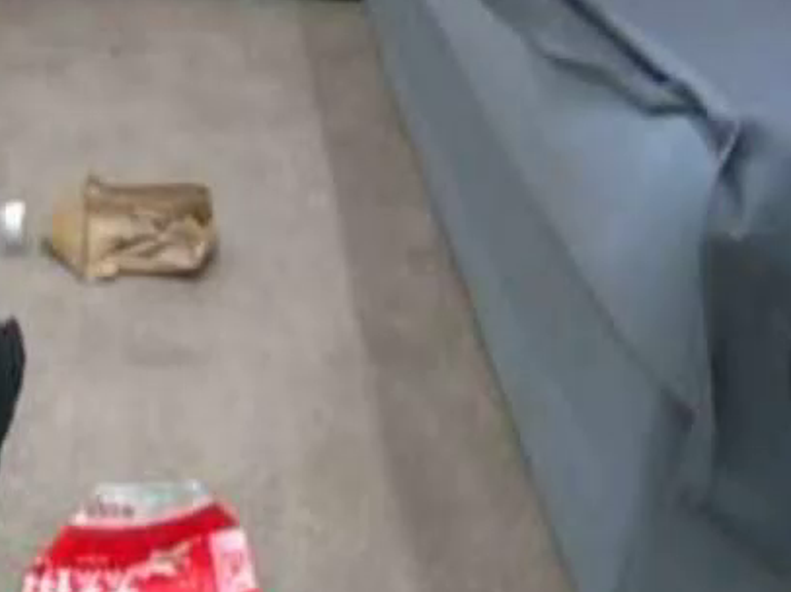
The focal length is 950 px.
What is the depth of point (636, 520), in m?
0.61
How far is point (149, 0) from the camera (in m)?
1.81
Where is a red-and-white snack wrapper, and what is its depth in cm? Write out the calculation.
Pixel: (149, 575)
Opposite edges: (24, 582), (252, 566)
Size in pixels = √((252 − 24)² + (582 − 566)²) = 229 px
Actual size ≈ 15.5 cm
Depth = focal length × actual size ÷ size in pixels = 950 × 15.5 ÷ 229 = 64.3 cm
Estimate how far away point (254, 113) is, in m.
1.42
